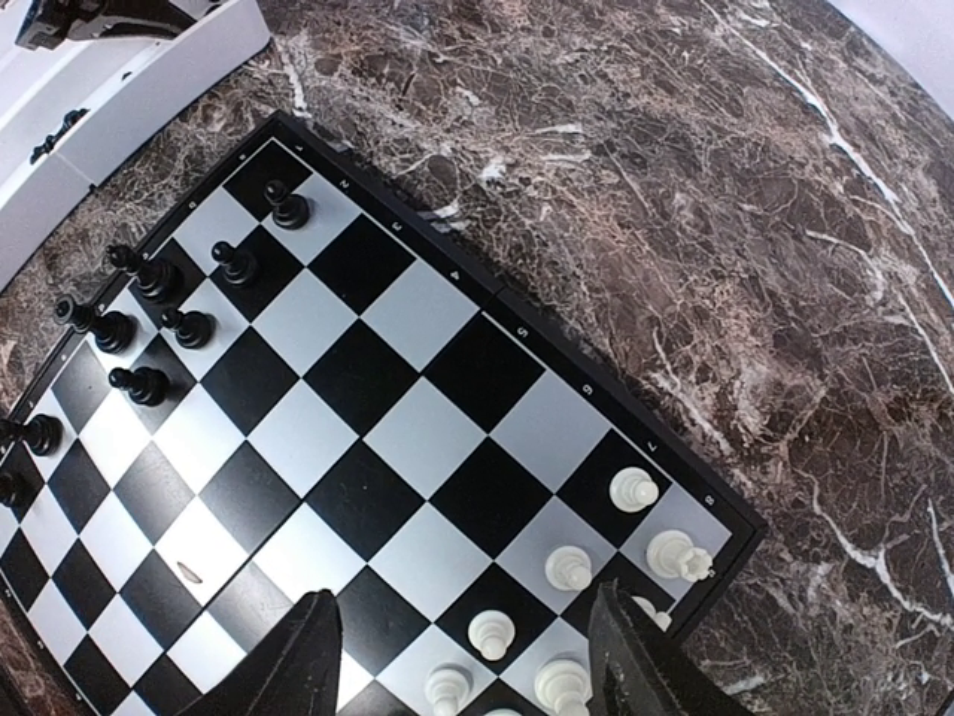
how to center the jaws on the black pawn at x=146, y=384? left or right, up or down, how much
A rough figure will do.
13 cm left, then 0 cm up.
Still short of the black pawn at x=146, y=384 after the jaws advance 20 cm straight ahead? Answer yes or no.
No.
How far must the end effector move forward until its tips are level with the board at x=382, y=436? A rough figure will do.
9 cm.
Whether the board at x=382, y=436 is to the gripper's right. Answer yes or no.
No.
